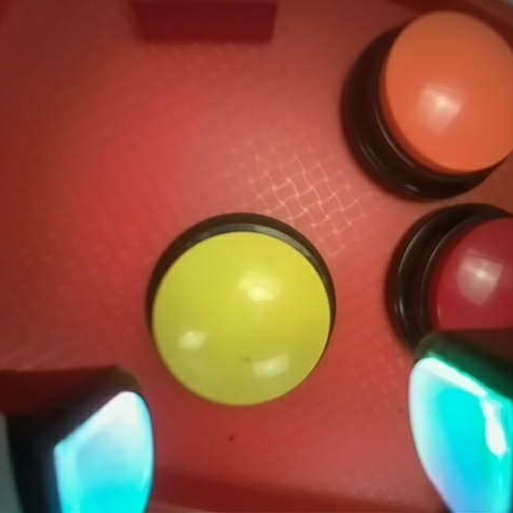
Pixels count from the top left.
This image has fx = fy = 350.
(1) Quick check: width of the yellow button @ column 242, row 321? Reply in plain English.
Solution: Best guess: 7.0 centimetres.
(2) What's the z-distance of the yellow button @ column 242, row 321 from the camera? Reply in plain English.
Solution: It's 13.5 centimetres away.
